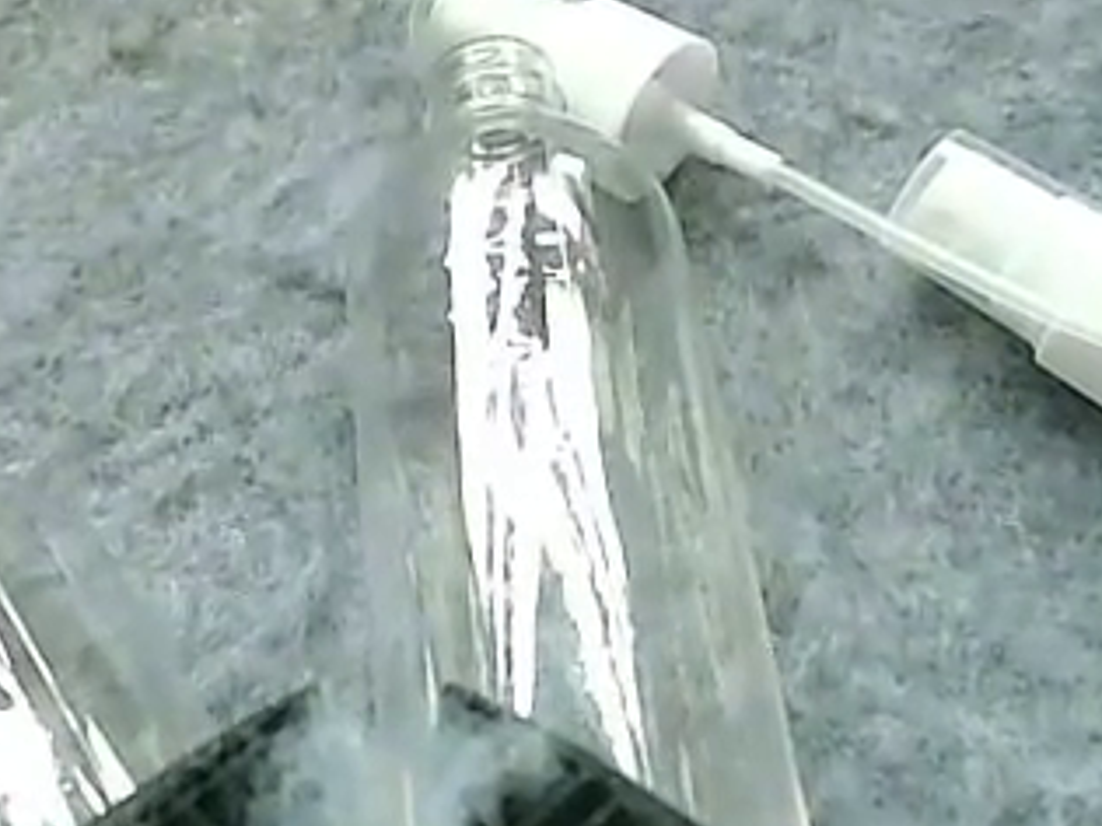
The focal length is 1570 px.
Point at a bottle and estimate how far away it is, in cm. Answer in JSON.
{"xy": [551, 484], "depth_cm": 15.8}
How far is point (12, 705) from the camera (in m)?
0.20
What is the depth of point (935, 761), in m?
0.18
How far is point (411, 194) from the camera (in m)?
0.23
